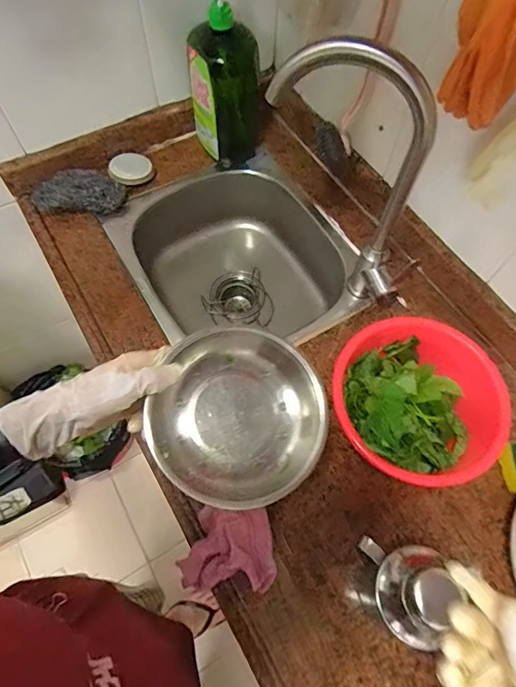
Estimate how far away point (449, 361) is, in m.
0.529
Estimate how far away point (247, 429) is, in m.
0.433
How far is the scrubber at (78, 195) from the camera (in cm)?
78.7
